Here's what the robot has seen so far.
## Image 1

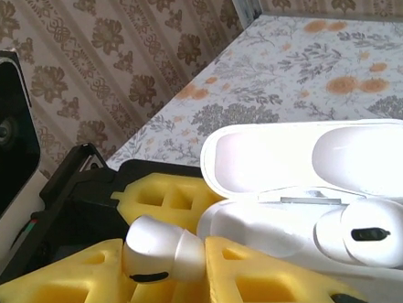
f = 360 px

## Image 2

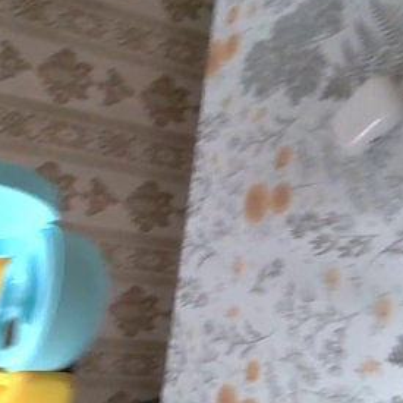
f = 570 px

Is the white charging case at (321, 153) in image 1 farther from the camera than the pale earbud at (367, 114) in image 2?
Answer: No.
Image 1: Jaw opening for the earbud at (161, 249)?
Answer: 0.5 inches.
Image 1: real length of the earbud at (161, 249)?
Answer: 0.7 inches.
